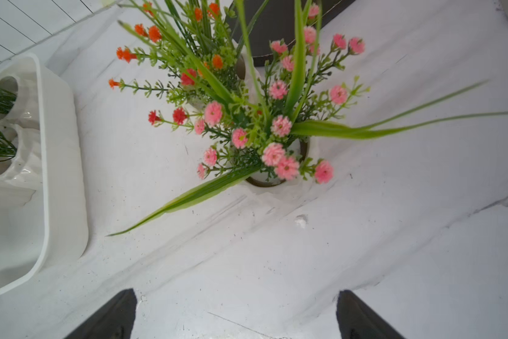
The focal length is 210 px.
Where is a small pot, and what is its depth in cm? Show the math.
Pixel: (18, 171)
Edge pixels: (12, 185), (20, 126)
Size in pixels = √((20 − 12)² + (185 − 126)²) = 60 px
Physical size ≈ 8.2 cm
Depth = focal length × physical size / size in pixels = 210 × 8.2 / 60 = 28.7 cm
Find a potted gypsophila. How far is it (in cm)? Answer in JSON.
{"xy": [254, 132], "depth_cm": 11.0}
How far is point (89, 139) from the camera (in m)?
0.366
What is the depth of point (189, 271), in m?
0.267
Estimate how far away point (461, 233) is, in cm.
19.2
